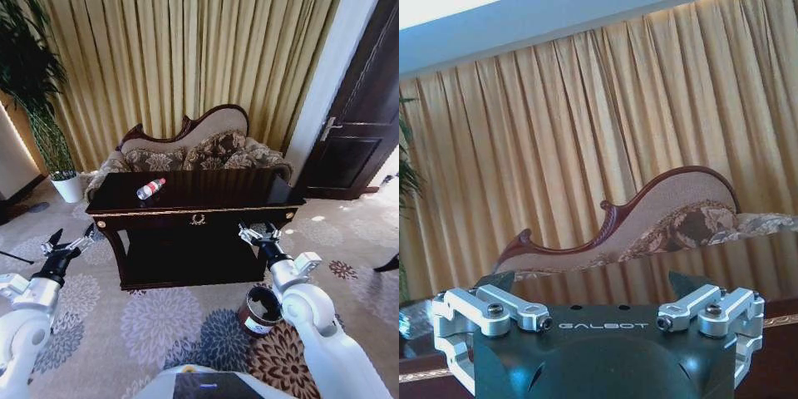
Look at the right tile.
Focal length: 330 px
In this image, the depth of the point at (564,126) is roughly 2.65m.
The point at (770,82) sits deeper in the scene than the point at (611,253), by 0.59m.
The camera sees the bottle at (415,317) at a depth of 0.61m.
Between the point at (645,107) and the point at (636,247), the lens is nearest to the point at (636,247).
